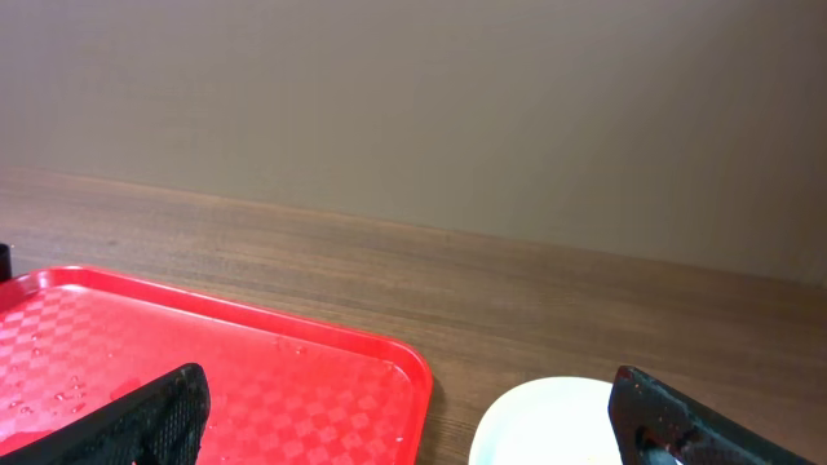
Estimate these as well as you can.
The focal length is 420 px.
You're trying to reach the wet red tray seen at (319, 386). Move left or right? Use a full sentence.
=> To reach the wet red tray seen at (319, 386), the hand has to go left.
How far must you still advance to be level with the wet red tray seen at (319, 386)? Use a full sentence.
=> The approach-axis offset between the TCP and the wet red tray seen at (319, 386) is 17.7cm.
